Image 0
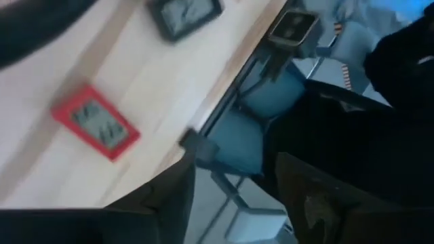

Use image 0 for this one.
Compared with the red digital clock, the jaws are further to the right in the image.
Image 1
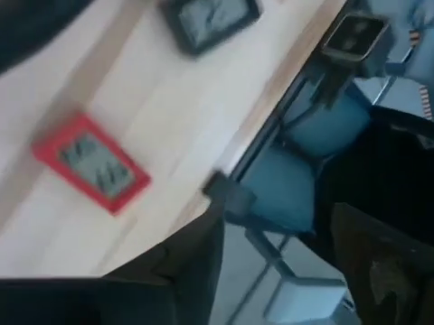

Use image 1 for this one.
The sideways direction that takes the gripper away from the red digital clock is right.
